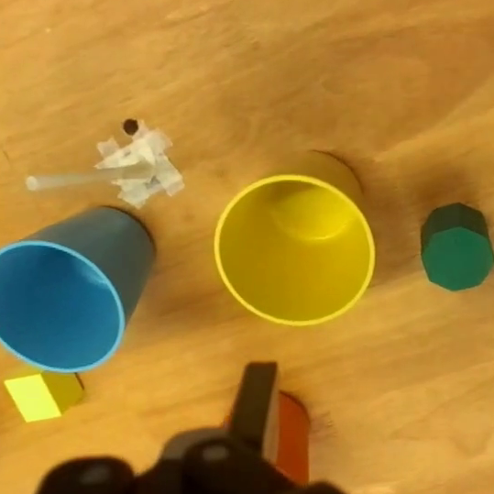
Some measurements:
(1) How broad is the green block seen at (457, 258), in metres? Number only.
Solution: 0.037
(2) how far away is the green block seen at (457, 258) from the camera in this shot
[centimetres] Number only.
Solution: 36.2
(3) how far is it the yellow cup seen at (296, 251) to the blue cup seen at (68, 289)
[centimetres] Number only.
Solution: 14.6
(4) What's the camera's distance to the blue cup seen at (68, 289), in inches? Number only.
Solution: 16.3
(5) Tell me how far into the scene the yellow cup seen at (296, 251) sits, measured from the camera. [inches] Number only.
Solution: 15.4
